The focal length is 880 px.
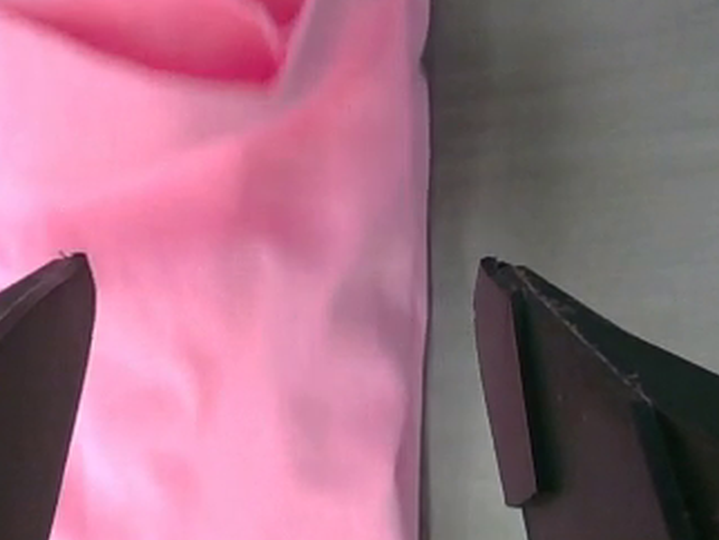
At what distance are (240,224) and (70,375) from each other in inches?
2.89

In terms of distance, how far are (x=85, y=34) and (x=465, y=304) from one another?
11.5 centimetres

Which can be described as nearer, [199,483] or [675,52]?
[675,52]

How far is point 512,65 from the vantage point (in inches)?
8.28

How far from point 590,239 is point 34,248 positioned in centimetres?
13.6

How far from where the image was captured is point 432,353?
0.234 metres

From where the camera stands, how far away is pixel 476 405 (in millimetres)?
234

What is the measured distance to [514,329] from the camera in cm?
13.3

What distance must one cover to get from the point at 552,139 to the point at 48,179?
0.398 ft

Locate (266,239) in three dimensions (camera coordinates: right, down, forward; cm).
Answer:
(-2.2, -0.7, 20.2)

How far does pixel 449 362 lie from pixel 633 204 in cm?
6.1

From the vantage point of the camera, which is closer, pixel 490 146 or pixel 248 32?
pixel 248 32

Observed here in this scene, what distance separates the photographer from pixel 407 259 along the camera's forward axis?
0.217 metres

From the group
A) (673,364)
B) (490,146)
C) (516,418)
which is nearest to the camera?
(673,364)

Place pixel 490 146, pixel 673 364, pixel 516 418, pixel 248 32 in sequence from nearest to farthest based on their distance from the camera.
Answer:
pixel 673 364 < pixel 516 418 < pixel 248 32 < pixel 490 146

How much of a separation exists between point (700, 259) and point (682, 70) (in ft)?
0.146

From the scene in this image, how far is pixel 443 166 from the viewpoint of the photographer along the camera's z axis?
22.1 cm

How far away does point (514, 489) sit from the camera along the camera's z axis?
13.5 centimetres

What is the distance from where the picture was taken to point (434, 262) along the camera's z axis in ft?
0.747

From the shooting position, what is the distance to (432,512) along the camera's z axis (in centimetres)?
24.4

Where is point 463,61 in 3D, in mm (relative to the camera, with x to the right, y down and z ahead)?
(25, -51, 213)

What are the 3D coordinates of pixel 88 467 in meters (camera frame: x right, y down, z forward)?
(-0.071, 0.051, 0.230)

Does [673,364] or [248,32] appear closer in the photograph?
[673,364]
